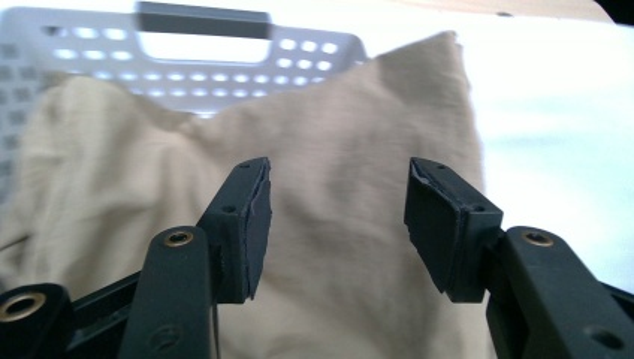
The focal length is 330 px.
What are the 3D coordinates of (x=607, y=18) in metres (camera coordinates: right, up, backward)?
(0.501, 0.278, -0.557)

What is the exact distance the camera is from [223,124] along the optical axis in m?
0.238

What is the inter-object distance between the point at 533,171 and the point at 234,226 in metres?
0.350

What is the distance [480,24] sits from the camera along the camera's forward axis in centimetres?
42.2

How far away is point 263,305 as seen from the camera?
181mm

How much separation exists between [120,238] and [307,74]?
0.165m

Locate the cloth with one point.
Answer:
(337, 135)

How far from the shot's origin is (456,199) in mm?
81

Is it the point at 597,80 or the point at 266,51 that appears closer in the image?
the point at 266,51

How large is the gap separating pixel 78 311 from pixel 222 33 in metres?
0.187

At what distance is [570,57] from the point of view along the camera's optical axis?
17.44 inches

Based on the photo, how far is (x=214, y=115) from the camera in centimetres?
24.7

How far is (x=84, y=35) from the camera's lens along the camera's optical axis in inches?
7.33

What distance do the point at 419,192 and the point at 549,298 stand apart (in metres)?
0.047

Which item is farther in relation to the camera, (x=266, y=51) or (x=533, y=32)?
(x=533, y=32)

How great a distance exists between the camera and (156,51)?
0.678 ft

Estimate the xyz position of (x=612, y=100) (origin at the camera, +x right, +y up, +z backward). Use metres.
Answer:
(0.388, 0.104, -0.423)

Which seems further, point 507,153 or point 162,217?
point 507,153
